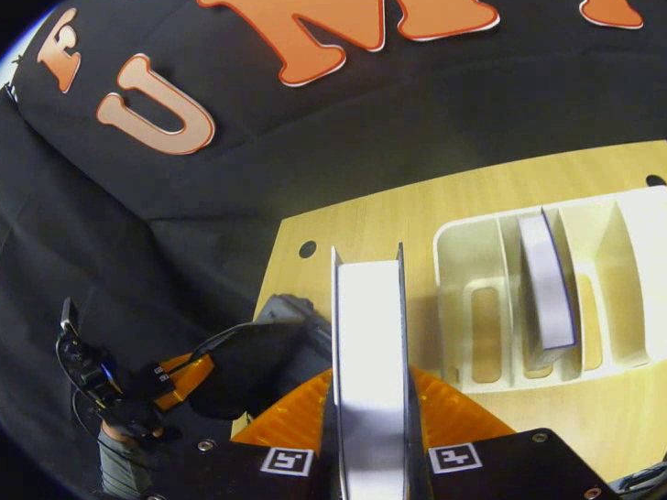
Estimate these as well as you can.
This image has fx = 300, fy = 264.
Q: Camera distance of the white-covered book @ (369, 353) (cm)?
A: Roughly 12.6 centimeters.
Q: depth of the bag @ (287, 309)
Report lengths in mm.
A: It's about 609 millimeters away.
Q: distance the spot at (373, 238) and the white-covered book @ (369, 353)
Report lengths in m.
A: approx 0.556 meters
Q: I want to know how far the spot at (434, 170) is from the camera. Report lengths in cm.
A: Somewhere near 62.8 centimeters.
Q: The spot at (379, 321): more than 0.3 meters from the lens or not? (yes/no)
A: No
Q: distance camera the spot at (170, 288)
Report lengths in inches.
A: It's 37.3 inches away.
